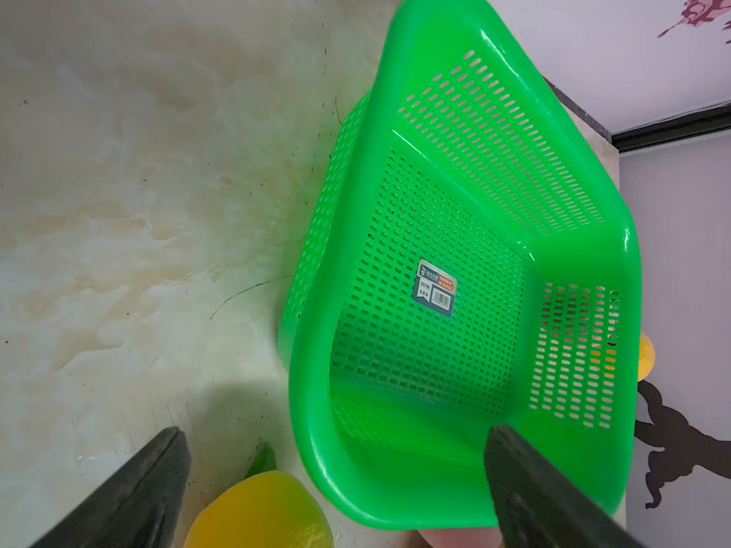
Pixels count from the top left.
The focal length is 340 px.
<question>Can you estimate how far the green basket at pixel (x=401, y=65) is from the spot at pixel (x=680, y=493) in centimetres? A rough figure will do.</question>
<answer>85</answer>
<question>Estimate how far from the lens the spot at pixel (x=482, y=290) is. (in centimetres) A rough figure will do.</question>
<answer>36</answer>
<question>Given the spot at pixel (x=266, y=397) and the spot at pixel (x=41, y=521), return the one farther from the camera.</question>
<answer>spot at pixel (x=266, y=397)</answer>
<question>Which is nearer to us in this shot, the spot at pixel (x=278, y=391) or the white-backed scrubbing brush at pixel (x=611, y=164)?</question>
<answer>White-backed scrubbing brush not visible.</answer>
